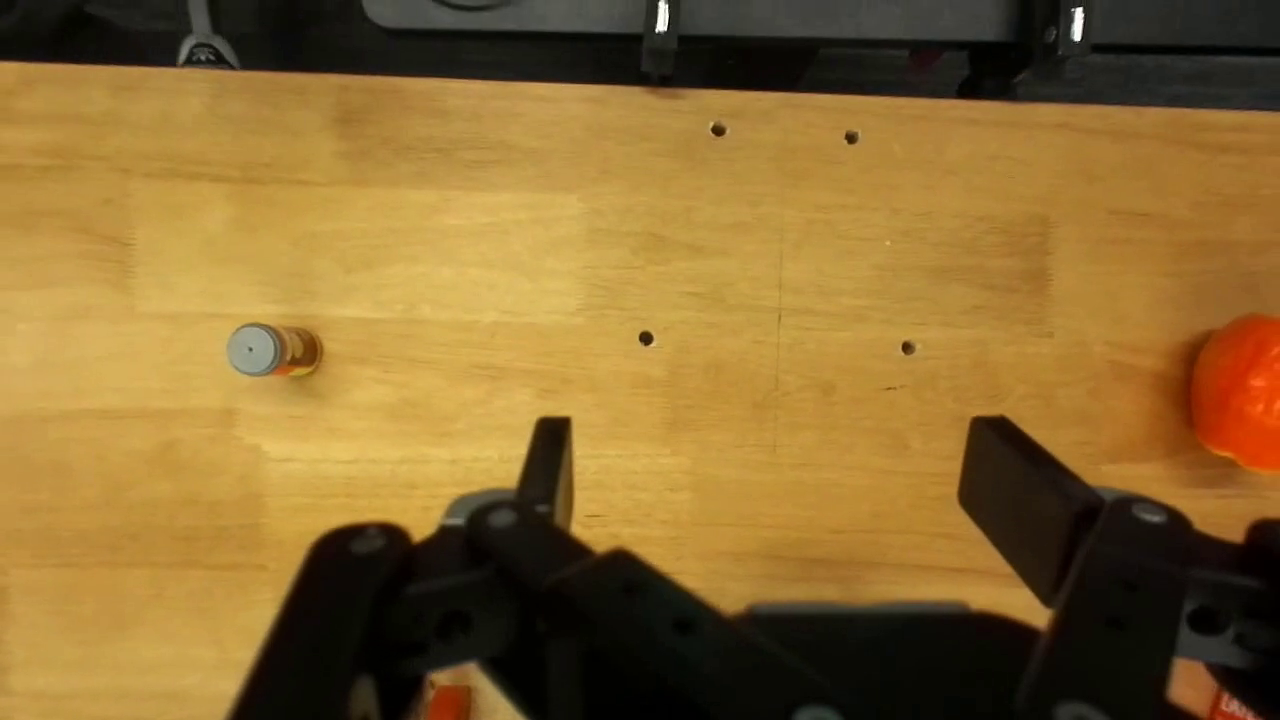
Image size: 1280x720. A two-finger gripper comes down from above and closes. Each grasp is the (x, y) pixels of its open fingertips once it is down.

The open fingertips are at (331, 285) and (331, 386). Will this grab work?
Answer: No

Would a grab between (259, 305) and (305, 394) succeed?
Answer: Yes

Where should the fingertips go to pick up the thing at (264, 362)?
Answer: [[280, 392], [281, 307]]

